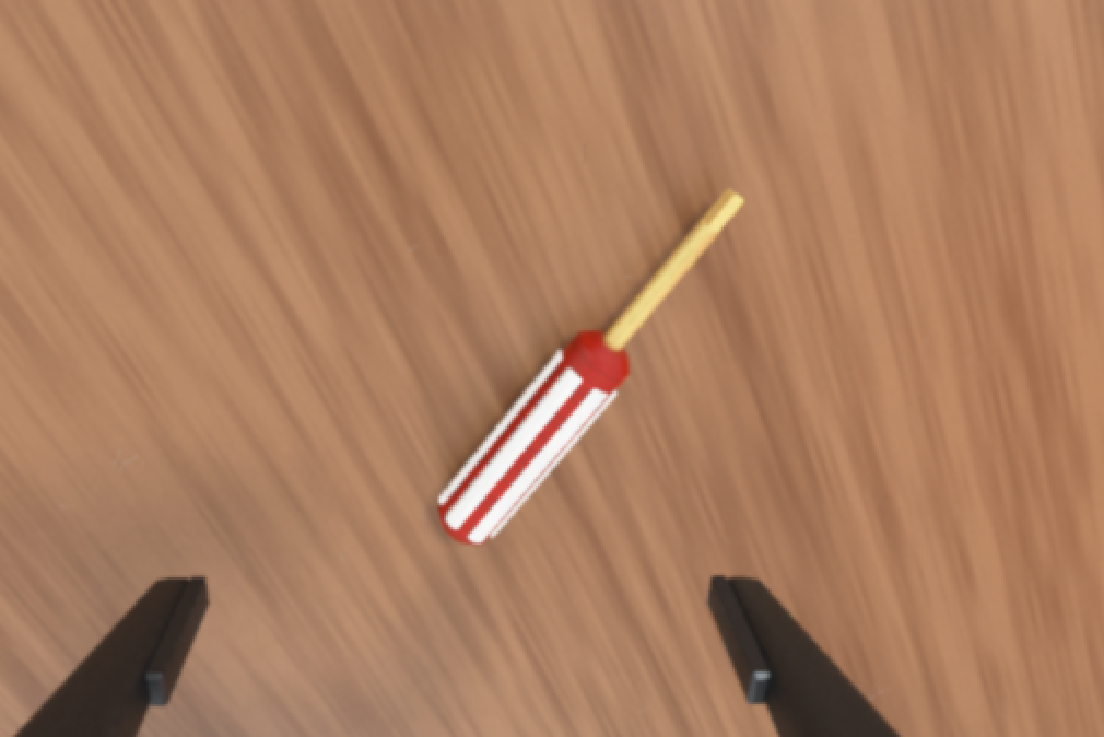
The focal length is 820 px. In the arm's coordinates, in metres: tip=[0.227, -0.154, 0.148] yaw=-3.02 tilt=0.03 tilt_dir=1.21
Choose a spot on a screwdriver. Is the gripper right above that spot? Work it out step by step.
Screwdriver: at (560, 403)
Where the gripper would land: (465, 308)
Offset right in the picture ≈ 0.025 m
Offset up in the picture ≈ -0.020 m
Picture right, in the arm's axes = (cos(yaw), sin(yaw)) = (cos(-3.02), sin(-3.02)) = (-0.993, -0.121)
Picture up, in the arm's axes = (-sin(yaw), cos(yaw)) = (0.121, -0.993)
Move = offset right * picture right + offset up * picture up = 0.025 * (-0.993, -0.121) + (-0.020) * (0.121, -0.993) = (-0.027, 0.017) m
Target = tip + move = (0.227, -0.154) + (-0.027, 0.017) = (0.200, -0.137) m
Distance to move = sqrt((-0.027)^2 + 0.017^2) = 0.032 m
Lined up (within 0.02 m)? 0.032 >= 0.02, so no
